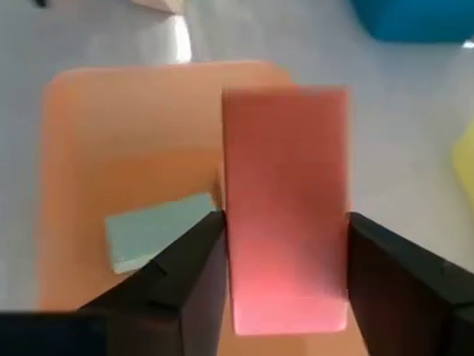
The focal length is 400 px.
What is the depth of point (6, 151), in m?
0.24
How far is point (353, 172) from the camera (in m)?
0.28
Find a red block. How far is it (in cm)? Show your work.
Location: (285, 211)
Edge pixels: (285, 89), (285, 333)
Size in the image = 333 - 89 = 244 px
Actual size ≈ 5.9 cm
Distance = focal length * actual size / size in the image = 400 * 5.9 / 244 = 9.7 cm
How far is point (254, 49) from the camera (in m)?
0.33
